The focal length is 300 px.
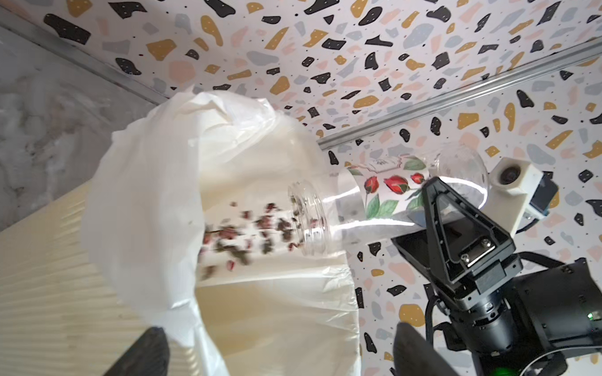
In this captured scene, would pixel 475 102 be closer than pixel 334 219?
No

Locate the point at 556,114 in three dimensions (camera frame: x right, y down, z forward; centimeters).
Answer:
(59.7, -16.5, 73.6)

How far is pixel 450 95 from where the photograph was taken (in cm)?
80.0

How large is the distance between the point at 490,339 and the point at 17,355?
0.387 meters

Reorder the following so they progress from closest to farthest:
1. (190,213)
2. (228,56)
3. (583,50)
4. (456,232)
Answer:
1. (190,213)
2. (456,232)
3. (228,56)
4. (583,50)

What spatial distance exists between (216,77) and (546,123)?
770mm

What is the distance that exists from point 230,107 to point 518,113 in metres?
0.834

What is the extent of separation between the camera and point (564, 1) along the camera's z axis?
56.6 centimetres

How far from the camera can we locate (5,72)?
32.6 cm

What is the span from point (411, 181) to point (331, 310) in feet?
0.598

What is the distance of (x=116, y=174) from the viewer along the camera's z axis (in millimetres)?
141

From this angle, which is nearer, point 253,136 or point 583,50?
point 253,136

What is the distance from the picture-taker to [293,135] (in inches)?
11.69

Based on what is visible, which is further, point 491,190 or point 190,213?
point 491,190

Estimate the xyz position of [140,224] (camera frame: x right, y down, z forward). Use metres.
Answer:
(-0.069, 0.015, 0.125)

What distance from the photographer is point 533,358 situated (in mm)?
293

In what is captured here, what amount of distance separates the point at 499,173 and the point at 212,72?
485 mm

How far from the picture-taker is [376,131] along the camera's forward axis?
0.883 metres

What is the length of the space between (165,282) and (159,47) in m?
0.464

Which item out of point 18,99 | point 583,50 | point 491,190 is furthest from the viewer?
point 583,50

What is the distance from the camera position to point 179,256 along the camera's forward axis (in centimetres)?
12.4

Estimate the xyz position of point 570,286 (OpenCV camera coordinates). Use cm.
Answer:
(23.5, 8.0, 28.3)

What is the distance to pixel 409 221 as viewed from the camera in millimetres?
241
